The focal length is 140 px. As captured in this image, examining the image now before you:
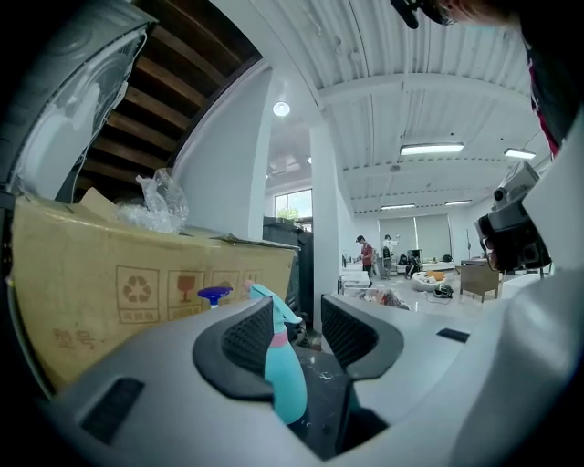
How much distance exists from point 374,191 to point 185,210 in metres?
4.62

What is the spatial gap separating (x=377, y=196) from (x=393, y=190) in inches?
24.23

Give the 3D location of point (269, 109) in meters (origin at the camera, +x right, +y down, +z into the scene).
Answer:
(-0.149, -0.816, 0.748)

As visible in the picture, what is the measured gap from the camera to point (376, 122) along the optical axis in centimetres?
153.6

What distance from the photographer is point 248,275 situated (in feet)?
0.81

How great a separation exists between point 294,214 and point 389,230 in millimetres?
3847

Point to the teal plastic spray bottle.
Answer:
(285,368)

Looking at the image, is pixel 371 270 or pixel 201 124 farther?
pixel 371 270

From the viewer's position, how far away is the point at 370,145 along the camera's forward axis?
6.615 feet

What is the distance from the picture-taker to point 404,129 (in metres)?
1.49

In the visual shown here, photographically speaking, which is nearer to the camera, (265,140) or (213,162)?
(265,140)

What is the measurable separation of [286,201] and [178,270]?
518.0cm

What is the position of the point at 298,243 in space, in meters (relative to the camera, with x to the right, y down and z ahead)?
(0.076, 0.136, 1.475)

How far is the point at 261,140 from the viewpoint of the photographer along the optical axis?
0.68 meters

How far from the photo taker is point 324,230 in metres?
1.28

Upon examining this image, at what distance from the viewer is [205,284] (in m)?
0.17

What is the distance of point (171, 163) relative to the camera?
1.19 metres

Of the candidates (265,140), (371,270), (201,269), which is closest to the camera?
(201,269)
